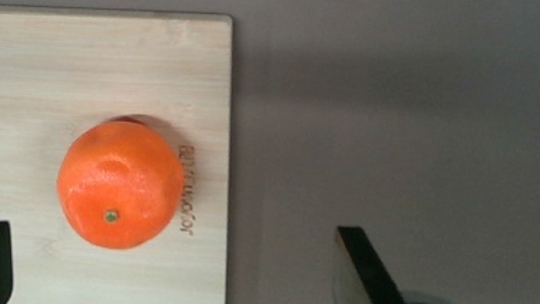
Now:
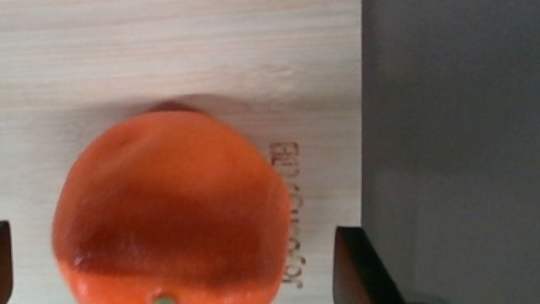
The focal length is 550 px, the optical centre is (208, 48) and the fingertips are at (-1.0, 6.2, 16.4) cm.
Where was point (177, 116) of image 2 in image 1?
[129, 125]
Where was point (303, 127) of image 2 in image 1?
[197, 138]
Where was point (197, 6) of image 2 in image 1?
[146, 68]
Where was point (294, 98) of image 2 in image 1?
[193, 121]
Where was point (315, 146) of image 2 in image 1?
[203, 149]
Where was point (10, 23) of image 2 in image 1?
[45, 65]
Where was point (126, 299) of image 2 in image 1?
[92, 210]
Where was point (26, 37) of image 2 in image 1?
[52, 74]
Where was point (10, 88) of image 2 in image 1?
[39, 100]
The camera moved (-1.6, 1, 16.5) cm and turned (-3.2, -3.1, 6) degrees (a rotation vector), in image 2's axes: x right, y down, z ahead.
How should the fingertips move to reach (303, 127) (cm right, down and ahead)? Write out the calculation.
Same point in image 1: (197, 138)
Lens distortion: small
Without the rotation = (197, 138) rotated by (3.2, 3.1, -6) degrees = (234, 106)
Parallax in x = 234 − 303 = -69 px
Pixels from centre = 234 − 208 = 26 px
Depth = (focal length × move right − pixels from centre × move ahead) / parallax = (550 × (-1.6) − 26 × 16.5) / (-69) = (-880 − 429) / (-69) = -1309 / (-69) = 19.0 cm
Right of the camera = (x − centre x) × depth / focal length = (303 − 208) × 19.0 / 550 = 3.3 cm
Down from the camera = (y − centre y) × depth / focal length = (127 − 48) × 19.0 / 550 = 2.7 cm
From the fingertips = (right, down, depth) − fingertips = (3.3, 2.7, 19.0) − (-1.0, 6.2, 16.4) = (4.3, -3.5, 2.6) cm
Is that point where the fingertips would close? no
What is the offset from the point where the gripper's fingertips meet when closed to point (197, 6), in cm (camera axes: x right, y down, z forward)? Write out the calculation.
Same point in image 1: (146, 68)
Lens distortion: small
Without the rotation = (146, 68) rotated by (3.2, 3.1, -6) degrees = (177, 42)
Parallax in y = 42 − 6 = 36 px
Pixels from centre = 42 − 48 = -6 px
Depth = (focal length × move down − pixels from centre × move ahead) / parallax = (550 × 1 − (-6) × 16.5) / 36 = (550 − (-99)) / 36 = 649 / 36 = 18.0 cm
Right of the camera = (x − centre x) × depth / focal length = (197 − 208) × 18.0 / 550 = -0.4 cm
Down from the camera = (y − centre y) × depth / focal length = (6 − 48) × 18.0 / 550 = -1.4 cm
From the fingertips = (right, down, depth) − fingertips = (-0.4, -1.4, 18.0) − (-1.0, 6.2, 16.4) = (0.6, -7.6, 1.6) cm
Is that point where the fingertips would close? no
